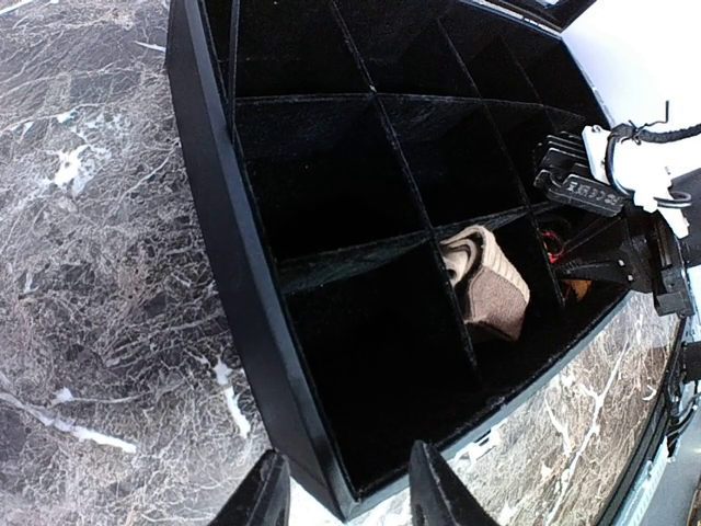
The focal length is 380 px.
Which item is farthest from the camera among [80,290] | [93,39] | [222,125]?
[93,39]

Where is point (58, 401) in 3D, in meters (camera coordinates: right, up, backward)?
(-0.129, -0.063, -0.131)

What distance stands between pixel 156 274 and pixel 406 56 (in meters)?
0.221

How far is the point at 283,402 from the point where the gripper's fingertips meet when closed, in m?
0.036

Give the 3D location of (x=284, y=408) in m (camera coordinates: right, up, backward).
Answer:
(-0.019, -0.048, -0.119)

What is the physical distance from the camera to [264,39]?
0.192 m

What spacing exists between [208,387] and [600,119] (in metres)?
0.371

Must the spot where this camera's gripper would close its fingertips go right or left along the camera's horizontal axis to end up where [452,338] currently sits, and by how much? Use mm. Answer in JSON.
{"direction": "right", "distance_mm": 49}

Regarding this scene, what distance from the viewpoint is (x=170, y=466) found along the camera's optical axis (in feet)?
0.478

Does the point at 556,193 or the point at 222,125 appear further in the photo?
the point at 556,193

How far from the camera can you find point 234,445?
161 mm

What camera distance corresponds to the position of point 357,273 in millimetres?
201

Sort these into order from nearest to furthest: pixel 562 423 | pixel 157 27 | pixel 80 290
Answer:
pixel 80 290 < pixel 157 27 < pixel 562 423

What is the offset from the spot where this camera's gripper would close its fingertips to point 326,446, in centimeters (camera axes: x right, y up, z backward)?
(-0.6, -0.2, -1.2)

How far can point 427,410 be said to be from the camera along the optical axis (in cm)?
15.2

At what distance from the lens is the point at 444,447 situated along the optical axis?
0.123m

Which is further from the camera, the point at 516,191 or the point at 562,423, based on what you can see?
the point at 562,423

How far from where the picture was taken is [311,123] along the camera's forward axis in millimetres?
174

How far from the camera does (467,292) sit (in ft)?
0.556

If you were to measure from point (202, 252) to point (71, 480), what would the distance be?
0.131m

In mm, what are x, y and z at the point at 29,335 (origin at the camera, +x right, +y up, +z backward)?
(-145, -33, -131)

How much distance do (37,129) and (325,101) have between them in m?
0.158

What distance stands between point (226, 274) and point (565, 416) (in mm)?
292

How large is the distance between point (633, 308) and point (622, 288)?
22.1 centimetres

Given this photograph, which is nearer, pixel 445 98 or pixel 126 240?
pixel 126 240

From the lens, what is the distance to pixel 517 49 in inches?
10.81

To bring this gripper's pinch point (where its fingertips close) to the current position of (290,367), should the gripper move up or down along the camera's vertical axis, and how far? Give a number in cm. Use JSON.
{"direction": "up", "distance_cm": 2.3}
